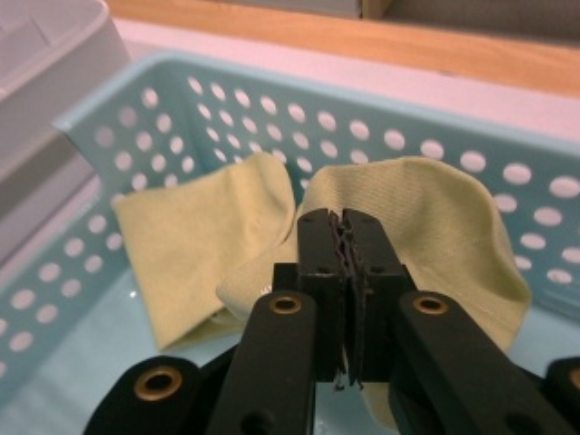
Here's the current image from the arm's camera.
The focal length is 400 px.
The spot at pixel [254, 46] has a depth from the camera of 0.346 m.
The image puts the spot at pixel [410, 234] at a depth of 0.131 m.
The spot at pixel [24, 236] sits 0.244 m from the camera.
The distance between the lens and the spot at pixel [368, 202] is 0.131 m.
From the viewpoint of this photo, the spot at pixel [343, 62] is 0.309 m away.
